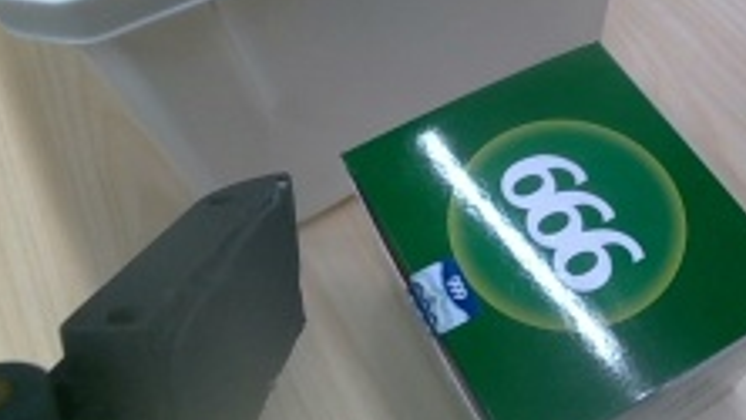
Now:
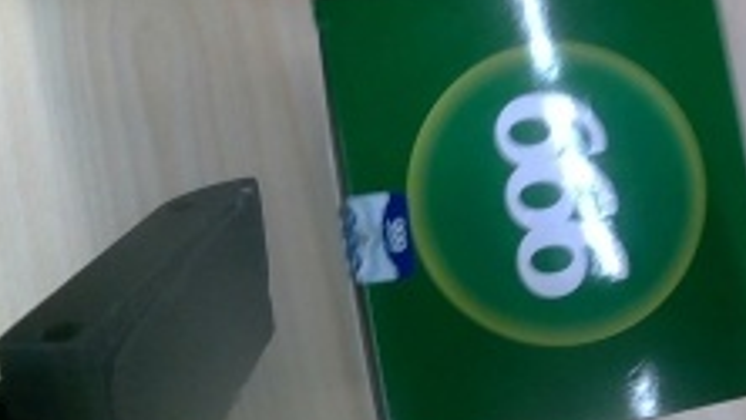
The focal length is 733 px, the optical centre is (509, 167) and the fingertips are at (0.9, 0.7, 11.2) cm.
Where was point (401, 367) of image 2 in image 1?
[495, 387]
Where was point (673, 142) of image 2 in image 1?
[636, 161]
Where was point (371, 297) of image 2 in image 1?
[453, 340]
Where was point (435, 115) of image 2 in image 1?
[455, 197]
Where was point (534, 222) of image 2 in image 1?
[557, 242]
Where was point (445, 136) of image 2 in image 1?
[467, 207]
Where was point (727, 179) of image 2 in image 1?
[686, 169]
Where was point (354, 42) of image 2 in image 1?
[379, 170]
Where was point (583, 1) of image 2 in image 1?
[532, 94]
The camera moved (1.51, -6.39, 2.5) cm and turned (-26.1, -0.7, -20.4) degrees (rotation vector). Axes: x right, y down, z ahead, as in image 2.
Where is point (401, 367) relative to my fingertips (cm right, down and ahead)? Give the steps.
Match in image 1: (495, 387)
Lens distortion: small
With the camera's turn undone = (495, 387) rotated by (26.1, 0.7, 20.4) degrees = (489, 36)
Parallax in y = 36 - 367 = -331 px
Pixels from centre = 36 - 167 = -131 px
Depth = (focal length × move down - pixels from centre × move ahead) / parallax = (733 × (-6.39) - (-131) × 2.5) / (-331) = (-4683.87 - (-327.5)) / (-331) = -4356.37 / (-331) = 13.2 cm
Right of the camera = (x - centre x) × depth / focal length = (401 - 509) × 13.2 / 733 = -1.9 cm
Down from the camera = (y - centre y) × depth / focal length = (367 - 167) × 13.2 / 733 = 3.6 cm
From the fingertips = (right, down, depth) - fingertips = (-1.9, 3.6, 13.2) - (0.9, 0.7, 11.2) = (-2.8, 2.9, 2.0) cm
Between the fingers? no
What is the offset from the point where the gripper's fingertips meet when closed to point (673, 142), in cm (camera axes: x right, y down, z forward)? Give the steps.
Match in image 1: (636, 161)
Lens distortion: small
With the camera's turn undone = (636, 161) rotated by (26.1, 0.7, 20.4) degrees = (716, -137)
Parallax in y = -137 - 142 = -279 px
Pixels from centre = -137 - 167 = -304 px
Depth = (focal length × move down - pixels from centre × move ahead) / parallax = (733 × (-6.39) - (-304) × 2.5) / (-279) = (-4683.87 - (-760)) / (-279) = -3923.87 / (-279) = 14.1 cm
Right of the camera = (x - centre x) × depth / focal length = (673 - 509) × 14.1 / 733 = 3.2 cm
Down from the camera = (y - centre y) × depth / focal length = (142 - 167) × 14.1 / 733 = -0.5 cm
From the fingertips = (right, down, depth) - fingertips = (3.2, -0.5, 14.1) - (0.9, 0.7, 11.2) = (2.3, -1.2, 2.9) cm
Between the fingers? no
